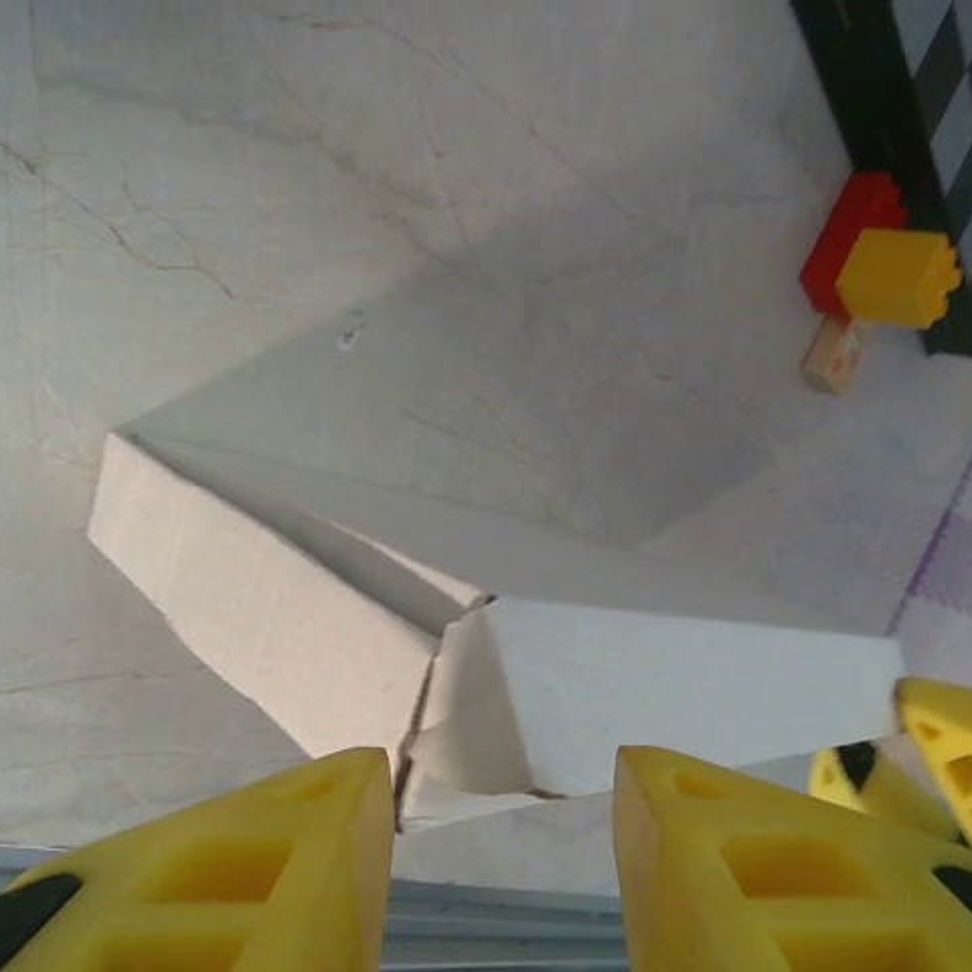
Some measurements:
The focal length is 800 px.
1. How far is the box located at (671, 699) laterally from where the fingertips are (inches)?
1.1 inches to the right
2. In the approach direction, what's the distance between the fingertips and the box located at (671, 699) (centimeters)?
3.6 centimeters
